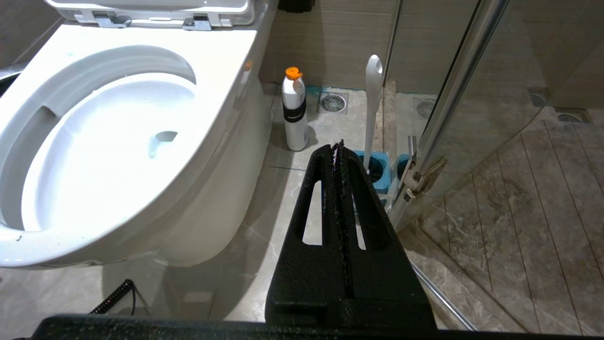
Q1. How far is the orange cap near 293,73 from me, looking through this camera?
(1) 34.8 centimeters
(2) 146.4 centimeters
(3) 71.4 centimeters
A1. (3)

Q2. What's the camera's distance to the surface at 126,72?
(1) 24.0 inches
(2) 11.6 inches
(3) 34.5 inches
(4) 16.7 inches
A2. (1)

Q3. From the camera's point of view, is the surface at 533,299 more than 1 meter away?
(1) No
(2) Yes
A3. (1)

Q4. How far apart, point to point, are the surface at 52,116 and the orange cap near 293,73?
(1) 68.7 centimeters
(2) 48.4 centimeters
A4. (2)

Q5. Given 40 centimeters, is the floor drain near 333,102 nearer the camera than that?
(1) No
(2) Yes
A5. (1)

